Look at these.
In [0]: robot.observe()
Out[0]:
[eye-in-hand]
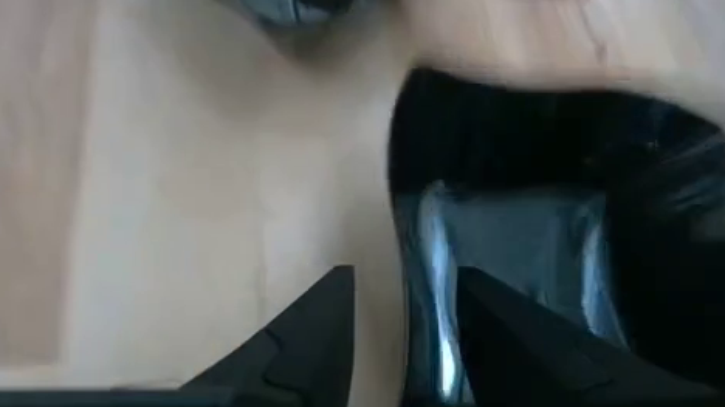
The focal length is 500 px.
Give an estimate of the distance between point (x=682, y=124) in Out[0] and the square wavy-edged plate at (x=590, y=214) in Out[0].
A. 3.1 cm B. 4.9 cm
A
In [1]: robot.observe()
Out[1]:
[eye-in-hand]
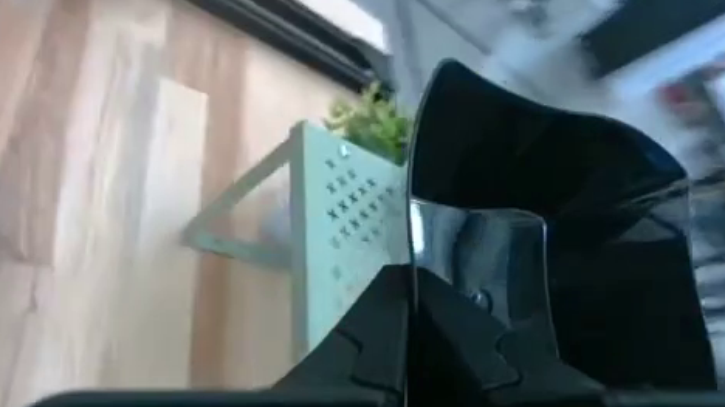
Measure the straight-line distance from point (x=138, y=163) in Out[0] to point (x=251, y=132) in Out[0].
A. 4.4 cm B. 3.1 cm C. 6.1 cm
B
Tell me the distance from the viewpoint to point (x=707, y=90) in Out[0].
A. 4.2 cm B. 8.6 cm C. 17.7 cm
C
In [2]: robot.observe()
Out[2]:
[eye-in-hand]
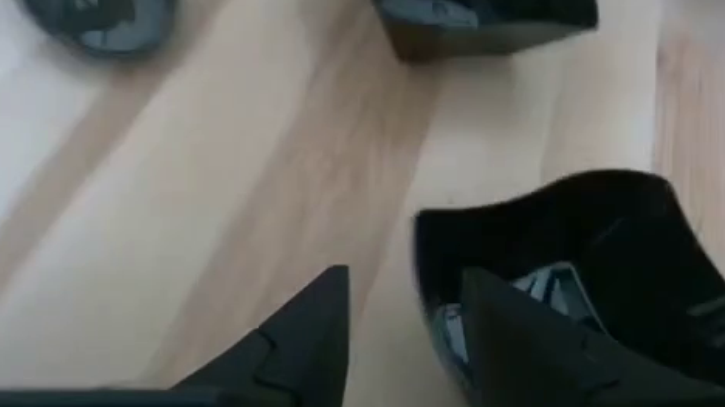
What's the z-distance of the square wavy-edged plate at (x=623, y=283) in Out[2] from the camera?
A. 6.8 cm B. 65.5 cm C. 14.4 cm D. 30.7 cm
C
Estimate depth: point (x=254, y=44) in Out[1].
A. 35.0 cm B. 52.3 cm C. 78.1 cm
B
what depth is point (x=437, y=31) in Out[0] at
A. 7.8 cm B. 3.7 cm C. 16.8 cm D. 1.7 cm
C
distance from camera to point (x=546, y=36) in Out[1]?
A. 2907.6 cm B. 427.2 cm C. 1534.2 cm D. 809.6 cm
B
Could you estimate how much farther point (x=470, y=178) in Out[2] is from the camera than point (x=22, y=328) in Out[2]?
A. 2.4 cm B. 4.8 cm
B
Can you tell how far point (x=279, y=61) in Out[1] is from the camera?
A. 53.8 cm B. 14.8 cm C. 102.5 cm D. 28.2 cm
A
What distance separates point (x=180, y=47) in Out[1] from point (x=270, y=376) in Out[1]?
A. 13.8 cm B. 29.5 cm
B
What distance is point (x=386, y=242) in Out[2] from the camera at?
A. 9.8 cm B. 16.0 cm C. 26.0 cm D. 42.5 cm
B
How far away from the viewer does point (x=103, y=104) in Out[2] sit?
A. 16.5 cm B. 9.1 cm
A
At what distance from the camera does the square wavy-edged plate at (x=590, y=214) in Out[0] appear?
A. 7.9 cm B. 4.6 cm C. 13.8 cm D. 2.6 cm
C
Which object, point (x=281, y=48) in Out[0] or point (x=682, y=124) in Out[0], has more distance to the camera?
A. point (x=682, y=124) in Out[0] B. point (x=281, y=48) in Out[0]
B
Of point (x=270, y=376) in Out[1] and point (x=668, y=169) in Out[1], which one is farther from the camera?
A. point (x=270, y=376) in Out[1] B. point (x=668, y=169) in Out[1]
A
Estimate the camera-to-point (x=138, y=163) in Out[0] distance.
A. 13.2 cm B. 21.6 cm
A
